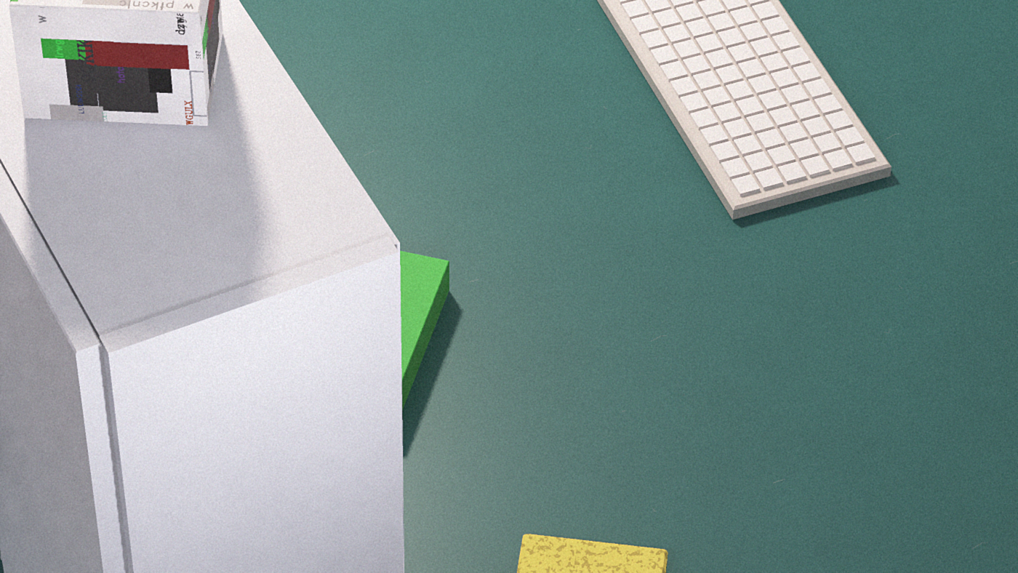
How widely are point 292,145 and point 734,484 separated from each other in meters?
0.604

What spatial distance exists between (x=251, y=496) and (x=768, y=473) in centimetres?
57.4

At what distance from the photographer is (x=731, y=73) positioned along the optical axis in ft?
7.920

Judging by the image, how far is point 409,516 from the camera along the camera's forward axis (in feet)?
6.989

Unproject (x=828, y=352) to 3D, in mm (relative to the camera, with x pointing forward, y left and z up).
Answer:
(2240, -228, -47)

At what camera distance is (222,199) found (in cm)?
162.8

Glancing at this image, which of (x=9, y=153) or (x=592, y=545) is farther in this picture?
(x=592, y=545)

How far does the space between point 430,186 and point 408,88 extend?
0.109m

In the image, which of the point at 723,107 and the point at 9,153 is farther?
the point at 723,107

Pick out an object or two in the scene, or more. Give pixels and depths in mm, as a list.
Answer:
- box (117, 59): 1632 mm

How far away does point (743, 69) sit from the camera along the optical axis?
241.7cm

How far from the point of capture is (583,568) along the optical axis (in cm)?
206.1

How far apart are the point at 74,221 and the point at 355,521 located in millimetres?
249

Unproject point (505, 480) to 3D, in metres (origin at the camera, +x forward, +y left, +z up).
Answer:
(2.154, 0.002, -0.133)

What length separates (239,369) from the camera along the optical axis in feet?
5.274

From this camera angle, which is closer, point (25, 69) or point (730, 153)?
point (25, 69)

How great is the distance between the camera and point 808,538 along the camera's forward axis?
83.57 inches

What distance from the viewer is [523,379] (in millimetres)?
2217
